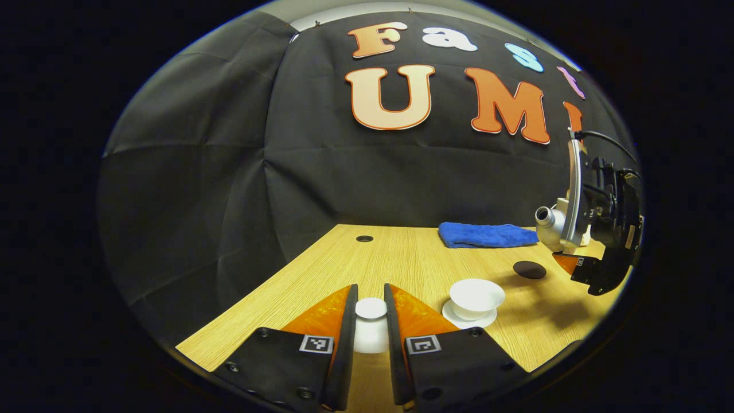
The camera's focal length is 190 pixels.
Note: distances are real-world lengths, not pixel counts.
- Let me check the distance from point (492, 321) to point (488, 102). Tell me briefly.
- About 69.2 centimetres apart.
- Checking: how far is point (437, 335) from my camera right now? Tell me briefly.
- Close to 6.2 centimetres.
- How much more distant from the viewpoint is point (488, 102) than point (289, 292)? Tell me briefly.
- Roughly 13.9 centimetres.
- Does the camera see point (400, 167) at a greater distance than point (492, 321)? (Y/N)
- Y
